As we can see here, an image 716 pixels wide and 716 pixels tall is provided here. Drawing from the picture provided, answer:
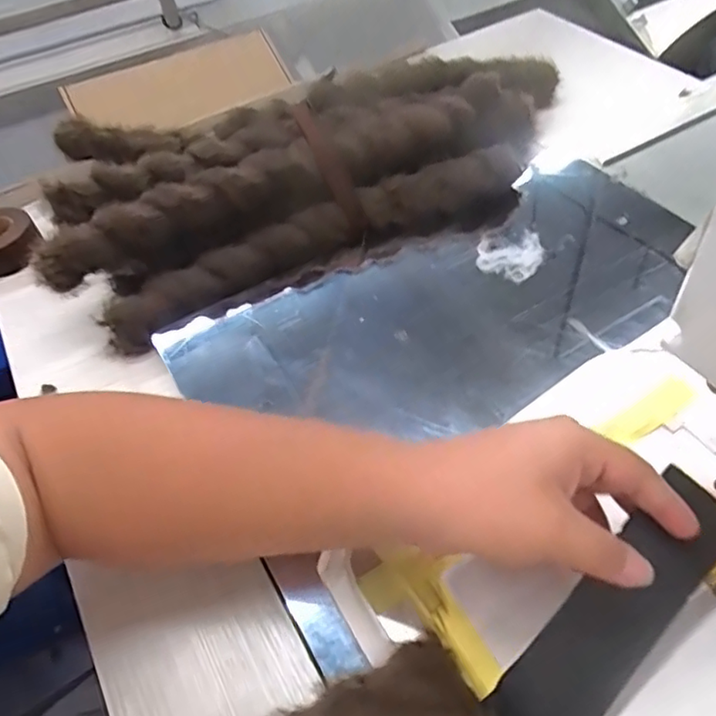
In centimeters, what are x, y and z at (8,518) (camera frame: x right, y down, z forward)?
(-17.7, 8.1, 31.0)

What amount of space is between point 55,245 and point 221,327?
156 mm

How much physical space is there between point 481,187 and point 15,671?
64.6 cm

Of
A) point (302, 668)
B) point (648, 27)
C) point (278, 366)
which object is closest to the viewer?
point (302, 668)

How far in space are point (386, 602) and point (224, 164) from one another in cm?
39.0

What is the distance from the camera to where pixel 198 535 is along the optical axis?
35.8 centimetres

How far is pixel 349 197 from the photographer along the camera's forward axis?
56.3cm

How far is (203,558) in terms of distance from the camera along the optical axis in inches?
14.25

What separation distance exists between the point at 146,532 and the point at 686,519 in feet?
0.98

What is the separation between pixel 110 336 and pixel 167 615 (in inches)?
9.74

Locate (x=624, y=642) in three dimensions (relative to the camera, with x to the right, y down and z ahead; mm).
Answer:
(135, 144, 308)

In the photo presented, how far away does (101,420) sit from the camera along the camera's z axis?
1.151ft

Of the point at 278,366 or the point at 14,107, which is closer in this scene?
the point at 278,366

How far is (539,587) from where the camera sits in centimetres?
34.8

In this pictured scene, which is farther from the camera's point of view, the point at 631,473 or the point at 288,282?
the point at 288,282

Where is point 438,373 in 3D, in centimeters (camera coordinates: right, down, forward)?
(6.2, 1.2, 46.7)

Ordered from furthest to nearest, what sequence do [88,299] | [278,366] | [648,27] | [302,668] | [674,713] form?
[648,27]
[88,299]
[278,366]
[302,668]
[674,713]

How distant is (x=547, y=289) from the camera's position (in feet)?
1.68

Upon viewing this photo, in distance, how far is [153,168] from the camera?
1.795 feet

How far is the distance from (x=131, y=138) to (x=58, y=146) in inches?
4.37

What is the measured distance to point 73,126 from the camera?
0.70 m

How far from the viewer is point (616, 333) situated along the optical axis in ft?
1.53

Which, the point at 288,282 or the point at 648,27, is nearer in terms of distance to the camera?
the point at 288,282
